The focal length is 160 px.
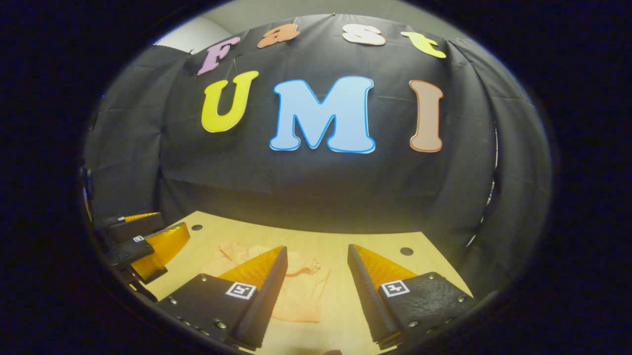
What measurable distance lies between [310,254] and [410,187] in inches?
16.78

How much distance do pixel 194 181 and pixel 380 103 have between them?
33.63 inches

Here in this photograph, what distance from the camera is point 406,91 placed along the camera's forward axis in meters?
0.391

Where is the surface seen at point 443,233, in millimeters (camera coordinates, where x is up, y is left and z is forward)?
(-260, -557, 492)

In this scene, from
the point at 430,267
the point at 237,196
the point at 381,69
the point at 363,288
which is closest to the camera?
the point at 363,288

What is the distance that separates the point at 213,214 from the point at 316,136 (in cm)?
61.9

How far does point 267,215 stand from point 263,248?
16.3 cm

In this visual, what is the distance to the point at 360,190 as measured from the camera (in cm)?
51.2

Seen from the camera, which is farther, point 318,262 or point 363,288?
point 318,262

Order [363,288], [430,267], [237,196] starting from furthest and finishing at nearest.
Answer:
1. [237,196]
2. [430,267]
3. [363,288]

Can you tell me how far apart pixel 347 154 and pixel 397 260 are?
42.1 centimetres

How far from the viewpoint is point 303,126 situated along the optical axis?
0.477m

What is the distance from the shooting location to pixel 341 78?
0.424 m

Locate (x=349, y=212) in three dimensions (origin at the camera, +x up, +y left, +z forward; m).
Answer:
(-0.124, -0.118, 0.544)

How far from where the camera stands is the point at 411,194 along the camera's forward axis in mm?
501

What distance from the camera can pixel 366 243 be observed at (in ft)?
1.662

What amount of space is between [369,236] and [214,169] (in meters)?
0.699

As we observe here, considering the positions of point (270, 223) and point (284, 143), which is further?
point (270, 223)

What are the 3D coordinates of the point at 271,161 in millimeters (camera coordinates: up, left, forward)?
(77, 154, 521)

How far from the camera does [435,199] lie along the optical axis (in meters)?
0.498

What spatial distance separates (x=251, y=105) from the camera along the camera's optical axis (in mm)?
500

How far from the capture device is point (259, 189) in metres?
0.552

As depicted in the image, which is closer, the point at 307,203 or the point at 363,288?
the point at 363,288
